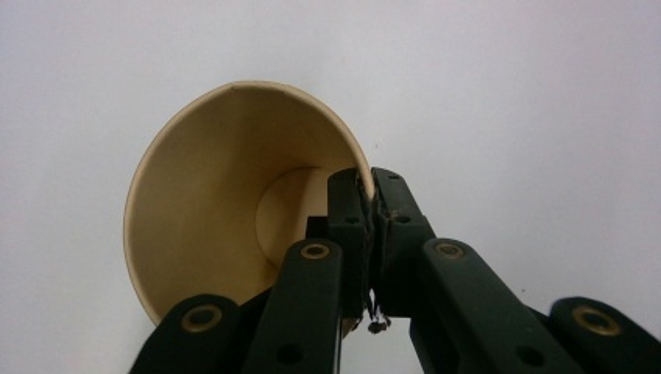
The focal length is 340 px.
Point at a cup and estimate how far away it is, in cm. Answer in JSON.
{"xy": [226, 194], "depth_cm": 15.7}
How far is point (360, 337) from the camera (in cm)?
19.6
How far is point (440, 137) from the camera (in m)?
0.210
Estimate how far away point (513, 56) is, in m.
0.214
